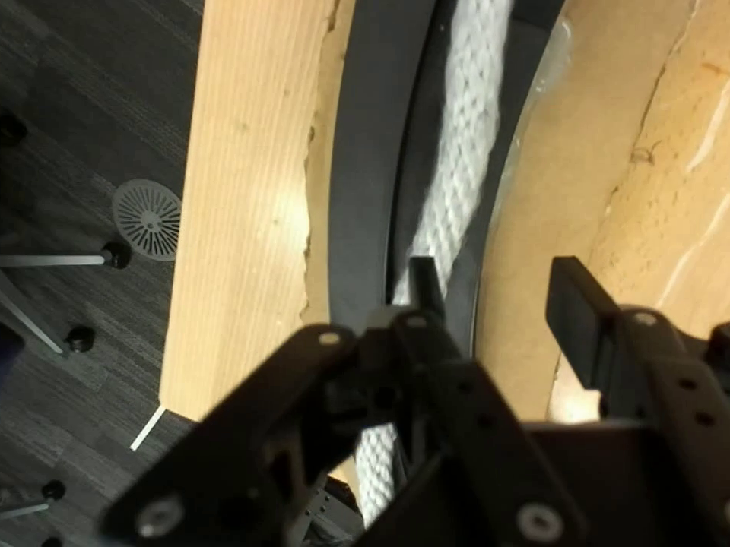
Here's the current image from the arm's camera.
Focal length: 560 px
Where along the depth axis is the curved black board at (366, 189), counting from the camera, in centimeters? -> Its depth is about 21.2 cm.
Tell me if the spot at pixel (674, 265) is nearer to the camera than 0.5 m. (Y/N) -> Y
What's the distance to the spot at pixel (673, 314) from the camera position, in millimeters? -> Around 281 mm.
